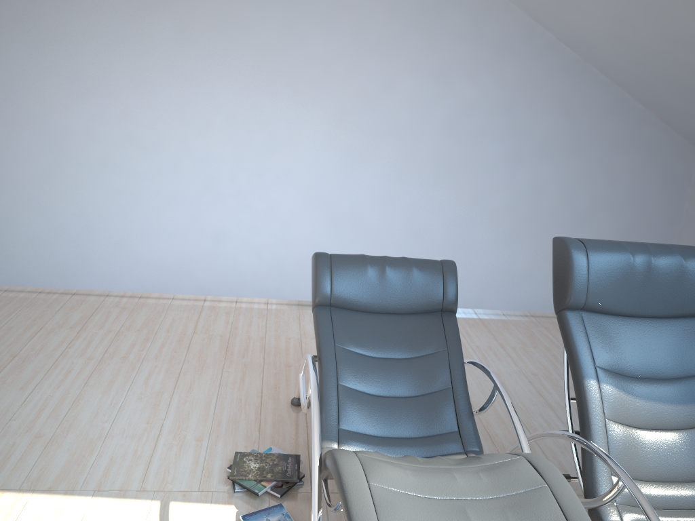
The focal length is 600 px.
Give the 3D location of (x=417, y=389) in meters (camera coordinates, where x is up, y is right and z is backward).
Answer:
(-0.58, 0.31, -2.71)

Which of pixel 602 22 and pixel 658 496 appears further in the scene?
pixel 602 22

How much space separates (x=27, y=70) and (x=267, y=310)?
240 centimetres

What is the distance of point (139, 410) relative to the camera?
3221 mm

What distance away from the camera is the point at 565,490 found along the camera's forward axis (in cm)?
175

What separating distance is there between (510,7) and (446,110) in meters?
0.85

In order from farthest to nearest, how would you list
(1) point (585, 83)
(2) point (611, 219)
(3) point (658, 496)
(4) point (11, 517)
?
(2) point (611, 219) > (1) point (585, 83) > (4) point (11, 517) > (3) point (658, 496)

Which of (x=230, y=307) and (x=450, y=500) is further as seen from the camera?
(x=230, y=307)

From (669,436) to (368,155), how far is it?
9.56 ft

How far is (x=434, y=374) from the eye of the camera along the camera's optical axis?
2.74 metres

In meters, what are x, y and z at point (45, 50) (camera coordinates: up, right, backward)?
(1.45, -2.09, -4.16)

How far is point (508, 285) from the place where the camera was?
5.05m

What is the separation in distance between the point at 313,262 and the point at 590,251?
1295 millimetres

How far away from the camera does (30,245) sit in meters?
4.55

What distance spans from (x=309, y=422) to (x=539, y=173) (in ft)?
9.17

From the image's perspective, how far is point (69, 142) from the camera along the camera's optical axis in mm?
4350

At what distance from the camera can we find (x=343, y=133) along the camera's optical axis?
4.53m

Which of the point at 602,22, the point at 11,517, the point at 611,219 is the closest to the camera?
the point at 11,517

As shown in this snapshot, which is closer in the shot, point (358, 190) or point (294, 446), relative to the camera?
point (294, 446)

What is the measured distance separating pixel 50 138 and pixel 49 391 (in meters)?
1.95

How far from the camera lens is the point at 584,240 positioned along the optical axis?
8.21 ft

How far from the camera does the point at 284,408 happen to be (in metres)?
3.38

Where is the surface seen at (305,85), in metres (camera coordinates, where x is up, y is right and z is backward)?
(1.28, -0.31, -4.40)
